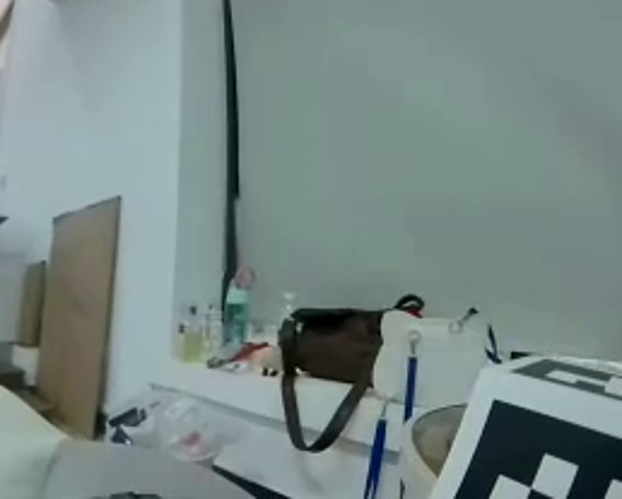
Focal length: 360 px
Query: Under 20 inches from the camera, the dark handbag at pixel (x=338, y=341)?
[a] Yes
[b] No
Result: b
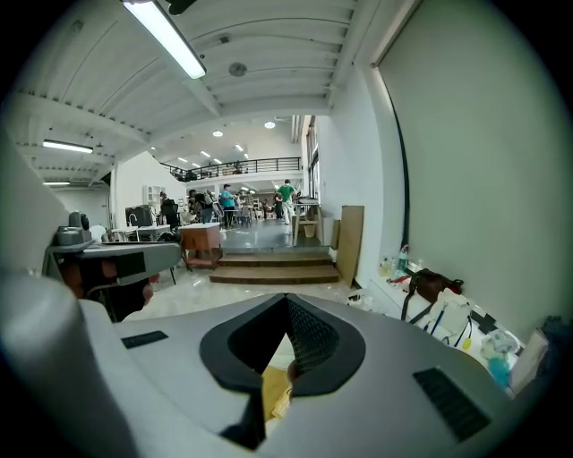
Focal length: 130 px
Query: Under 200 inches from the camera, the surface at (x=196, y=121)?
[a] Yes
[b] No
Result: a
